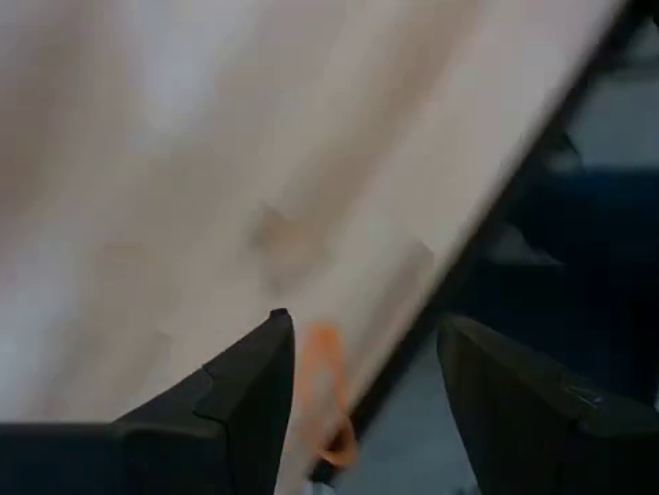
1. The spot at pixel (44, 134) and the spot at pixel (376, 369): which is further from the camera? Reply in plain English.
Between the spot at pixel (44, 134) and the spot at pixel (376, 369), the one lying at greater depth is the spot at pixel (376, 369).
